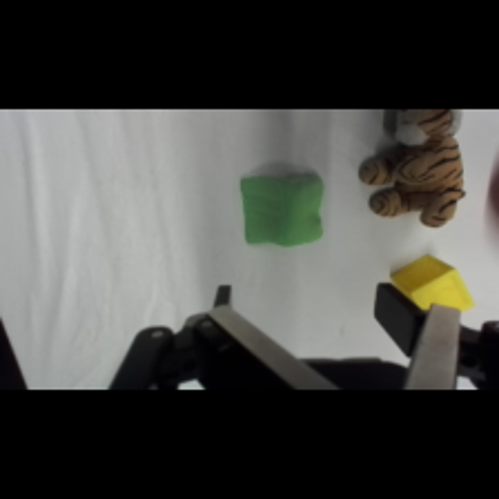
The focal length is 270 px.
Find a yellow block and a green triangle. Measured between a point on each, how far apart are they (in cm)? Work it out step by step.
Yellow block: pixel (433, 284), depth ≈ 30.4 cm
Green triangle: pixel (281, 208), depth ≈ 29.3 cm
Gap in the image plane ≈ 19.1 cm
Depth gap = 30.4 - 29.3 = 1.1 cm
Distance = sqrt(gap in the image plane^2 + depth gap^2) = sqrt(19.1^2 + 1.1^2) = 19.1 cm
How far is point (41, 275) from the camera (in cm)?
37.3
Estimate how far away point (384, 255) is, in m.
0.348
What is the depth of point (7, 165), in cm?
33.2
